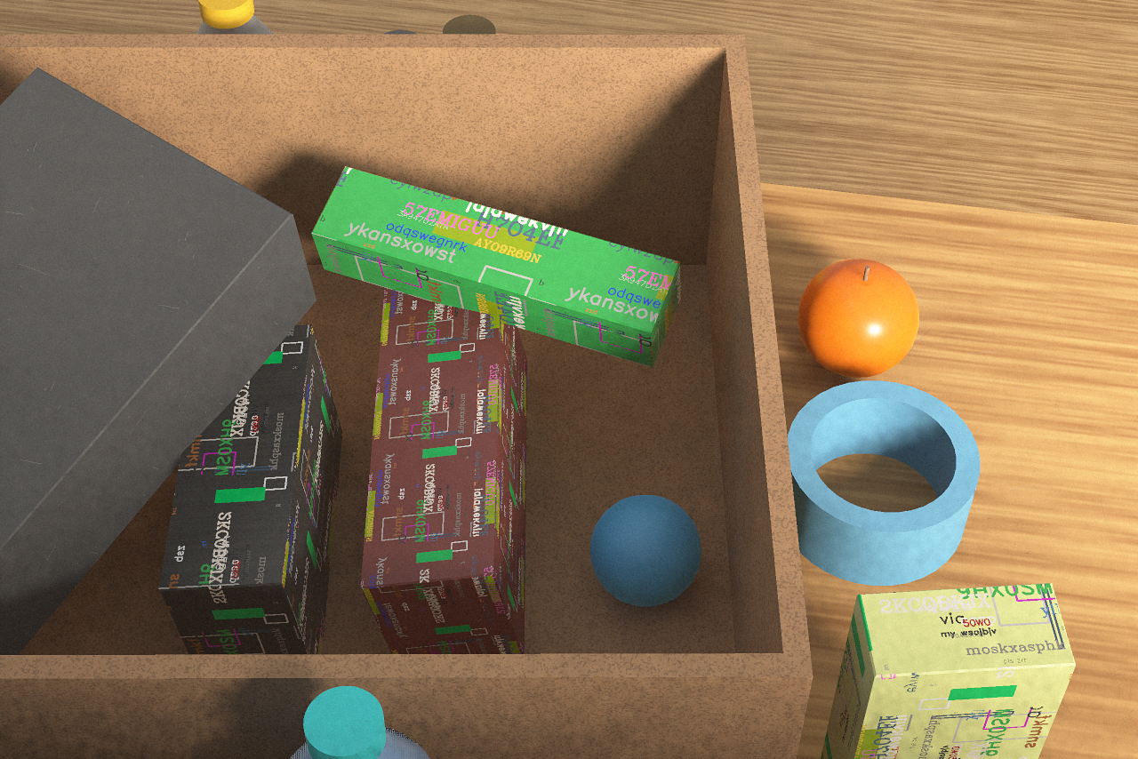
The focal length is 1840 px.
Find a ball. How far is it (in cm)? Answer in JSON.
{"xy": [645, 550], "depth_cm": 91.2}
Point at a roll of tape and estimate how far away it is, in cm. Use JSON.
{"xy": [897, 436], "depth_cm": 100.5}
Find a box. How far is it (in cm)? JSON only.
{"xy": [258, 514], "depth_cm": 87.4}
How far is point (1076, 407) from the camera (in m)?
1.044
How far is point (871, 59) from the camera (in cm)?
263.2
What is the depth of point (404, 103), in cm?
101.3
